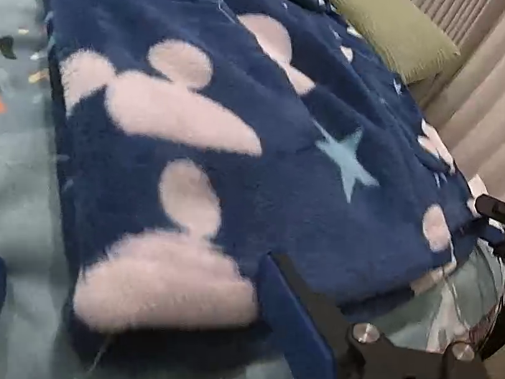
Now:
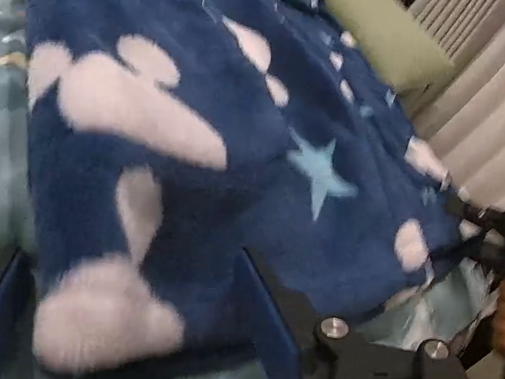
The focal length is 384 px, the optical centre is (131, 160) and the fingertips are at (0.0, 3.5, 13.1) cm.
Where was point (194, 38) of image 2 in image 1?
[214, 40]
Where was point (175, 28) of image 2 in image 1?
[195, 32]
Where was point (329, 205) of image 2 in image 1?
[358, 191]
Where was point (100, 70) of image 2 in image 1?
[131, 80]
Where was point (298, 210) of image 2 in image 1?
[331, 195]
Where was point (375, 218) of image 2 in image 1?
[402, 203]
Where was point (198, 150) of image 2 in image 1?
[233, 143]
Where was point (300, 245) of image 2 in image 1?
[336, 228]
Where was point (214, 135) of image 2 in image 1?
[247, 129]
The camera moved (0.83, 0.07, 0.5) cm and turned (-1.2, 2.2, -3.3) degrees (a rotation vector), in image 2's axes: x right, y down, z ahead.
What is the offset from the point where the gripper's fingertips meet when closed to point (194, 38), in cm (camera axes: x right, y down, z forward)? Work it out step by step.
In image 1: (214, 40)
Lens distortion: too large to triangulate
Depth by eye: about 18.0 cm
Right of the camera: about 3.1 cm
Down from the camera: about -5.9 cm
From the fingertips = (right, down, depth) - fingertips = (3.1, -5.9, 18.0) - (0.0, 3.5, 13.1) = (3.1, -9.4, 4.9) cm
Between the fingers? no
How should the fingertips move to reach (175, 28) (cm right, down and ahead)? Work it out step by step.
In image 1: (195, 32)
Lens distortion: too large to triangulate
Depth by eye: about 17.9 cm
Right of the camera: about 2.1 cm
Down from the camera: about -6.4 cm
From the fingertips = (right, down, depth) - fingertips = (2.1, -6.4, 17.9) - (0.0, 3.5, 13.1) = (2.1, -9.9, 4.8) cm
Between the fingers? no
